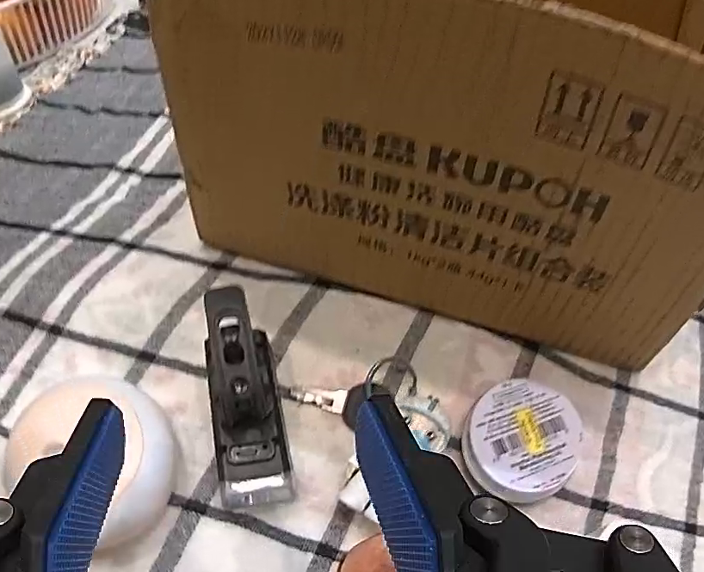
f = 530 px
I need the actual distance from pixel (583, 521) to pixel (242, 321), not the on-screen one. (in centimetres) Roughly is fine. 16 centimetres.
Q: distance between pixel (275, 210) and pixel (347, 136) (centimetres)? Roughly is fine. 6 centimetres.
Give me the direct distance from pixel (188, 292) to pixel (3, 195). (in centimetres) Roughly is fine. 16 centimetres.
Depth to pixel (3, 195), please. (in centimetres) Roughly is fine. 29 centimetres.
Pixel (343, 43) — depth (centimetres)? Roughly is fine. 15 centimetres.
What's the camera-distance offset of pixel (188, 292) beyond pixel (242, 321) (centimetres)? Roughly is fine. 6 centimetres.
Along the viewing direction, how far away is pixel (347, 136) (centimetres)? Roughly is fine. 18 centimetres.
